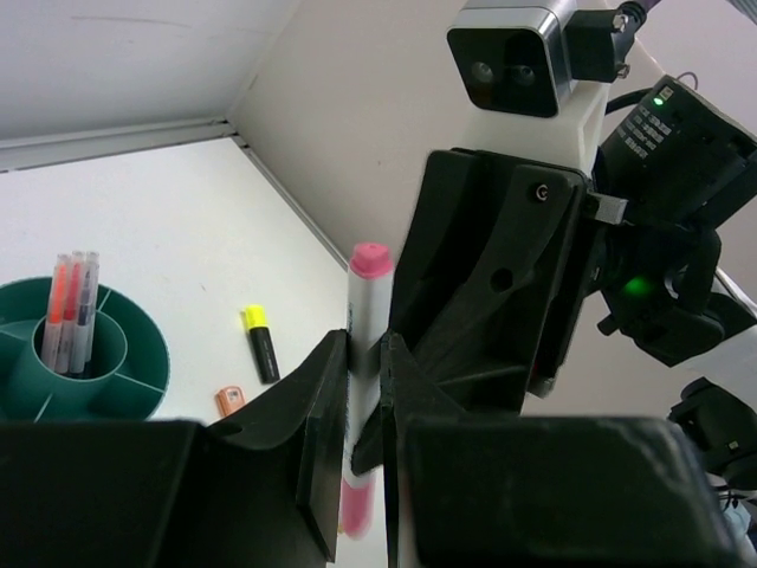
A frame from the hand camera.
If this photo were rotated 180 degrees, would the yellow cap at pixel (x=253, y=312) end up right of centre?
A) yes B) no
A)
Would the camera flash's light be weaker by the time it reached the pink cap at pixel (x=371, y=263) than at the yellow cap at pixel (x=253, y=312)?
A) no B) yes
A)
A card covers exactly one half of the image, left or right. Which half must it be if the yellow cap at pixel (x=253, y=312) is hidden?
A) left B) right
A)
